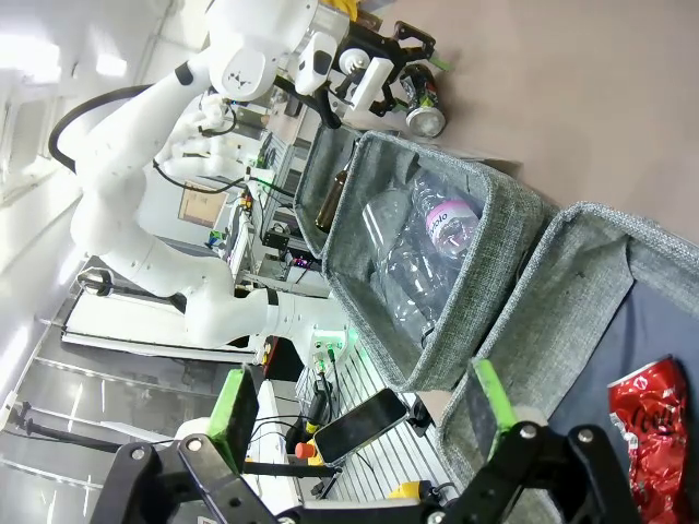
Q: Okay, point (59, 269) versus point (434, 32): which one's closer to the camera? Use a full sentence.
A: Looking at point (59, 269) and point (434, 32), what sits nearer the lens is point (434, 32).
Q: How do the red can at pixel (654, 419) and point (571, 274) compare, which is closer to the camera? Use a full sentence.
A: Of the red can at pixel (654, 419) and point (571, 274), the lower depth value goes to the red can at pixel (654, 419).
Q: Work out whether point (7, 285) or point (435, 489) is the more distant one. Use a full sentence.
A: Given point (7, 285) and point (435, 489), the farther one from the lens is point (7, 285).
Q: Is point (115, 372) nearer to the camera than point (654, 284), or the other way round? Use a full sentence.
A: Between point (654, 284) and point (115, 372), the one that comes first in depth is point (654, 284).
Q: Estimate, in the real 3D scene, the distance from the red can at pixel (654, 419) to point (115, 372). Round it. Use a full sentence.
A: The distance of the red can at pixel (654, 419) from point (115, 372) is about 140 inches.
